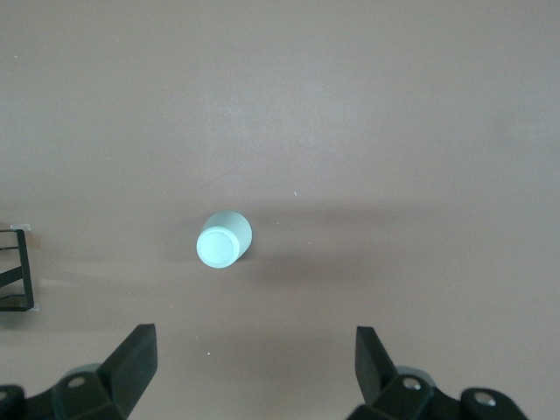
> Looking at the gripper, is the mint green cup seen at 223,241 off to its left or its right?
left
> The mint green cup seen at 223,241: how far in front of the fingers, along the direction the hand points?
approx. 27.2 centimetres
